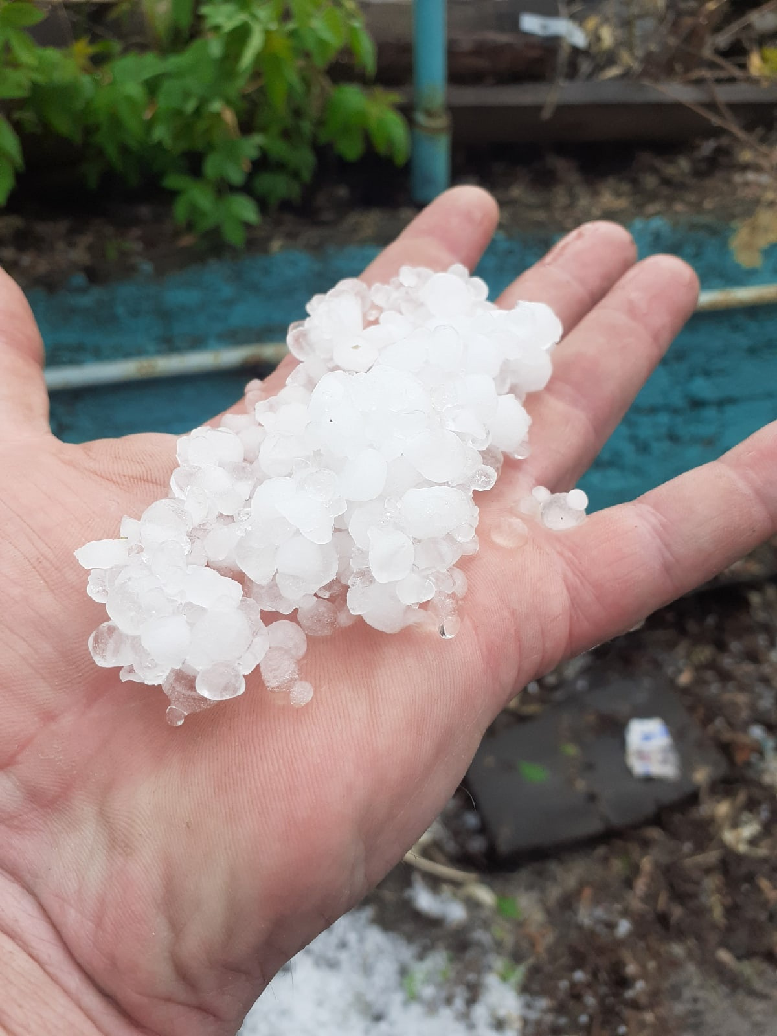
<question>width of the clump of ice (millimeters)? Digits only.</question>
<answer>59</answer>
<question>Depth reading at the clump of ice (millimeters)? Digits only.</question>
<answer>206</answer>
